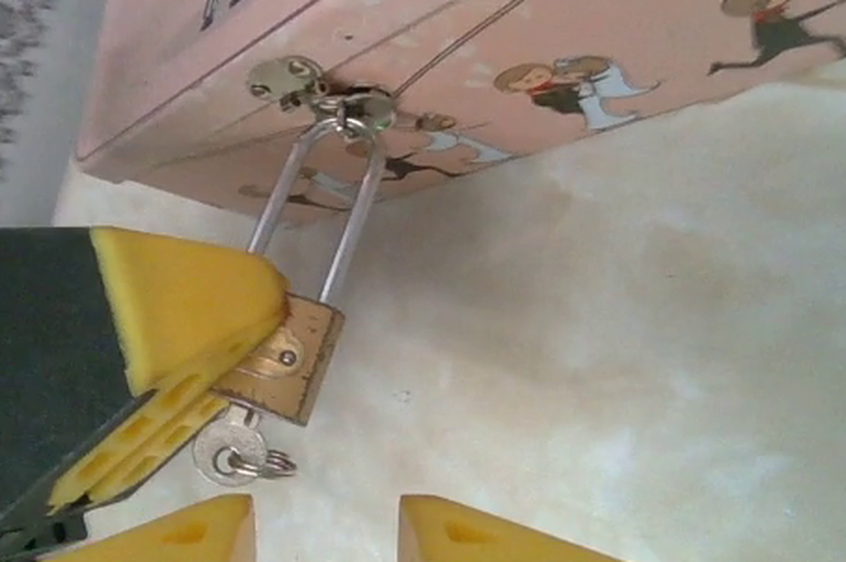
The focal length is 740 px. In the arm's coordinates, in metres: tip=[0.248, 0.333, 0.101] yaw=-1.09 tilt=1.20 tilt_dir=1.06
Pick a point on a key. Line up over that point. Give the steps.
Key: pixel (226, 453)
Going straight down, the gripper lands at: (707, 552)
Offset right in the image ≈ -0.069 m
Offset up in the image ≈ 0.024 m
Image right, in the arm's axes = (cos(yaw), sin(yaw)) = (cos(-1.09), sin(-1.09)) = (0.462, -0.887)
Image up, in the arm's axes = (-sin(yaw), cos(yaw)) = (0.887, 0.462)
Move = offset right × image right + offset up × image up = -0.069 × (0.462, -0.887) + 0.024 × (0.887, 0.462) = (-0.011, 0.072) m
Goal = tip + move = (0.248, 0.333) + (-0.011, 0.072) = (0.237, 0.405) m
Length of the move = √((-0.011)² + 0.072²) = 0.073 m
Lined up already (within 0.02 m)? 0.073 ≥ 0.02, so no
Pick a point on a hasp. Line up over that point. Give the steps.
Hasp: pixel (319, 99)
Going straight down, the gripper lands at: (707, 552)
Offset right in the image ≈ -0.032 m
Offset up in the image ≈ 0.099 m
Image right, in the arm's axes = (cos(yaw), sin(yaw)) = (cos(-1.09), sin(-1.09)) = (0.462, -0.887)
Image up, in the arm's axes = (-sin(yaw), cos(yaw)) = (0.887, 0.462)
Move = offset right × image right + offset up × image up = -0.032 × (0.462, -0.887) + 0.099 × (0.887, 0.462) = (0.073, 0.074) m
Goal = tip + move = (0.248, 0.333) + (0.073, 0.074) = (0.321, 0.407) m
Length of the move = √(0.073² + 0.074²) = 0.104 m
Lined up already (within 0.02 m)? 0.104 ≥ 0.02, so no
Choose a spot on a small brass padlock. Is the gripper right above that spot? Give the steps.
Small brass padlock: pixel (300, 360)
Going straight down, the gripper lands at: (707, 552)
Offset right in the image ≈ -0.043 m
Offset up in the image ≈ 0.039 m
Image right, in the arm's axes = (cos(yaw), sin(yaw)) = (cos(-1.09), sin(-1.09)) = (0.462, -0.887)
Image up, in the arm's axes = (-sin(yaw), cos(yaw)) = (0.887, 0.462)
Move = offset right × image right + offset up × image up = -0.043 × (0.462, -0.887) + 0.039 × (0.887, 0.462) = (0.015, 0.056) m
Goal = tip + move = (0.248, 0.333) + (0.015, 0.056) = (0.263, 0.389) m
Length of the move = √(0.015² + 0.056²) = 0.058 m
Lined up (within 0.02 m)? 0.058 ≥ 0.02, so no
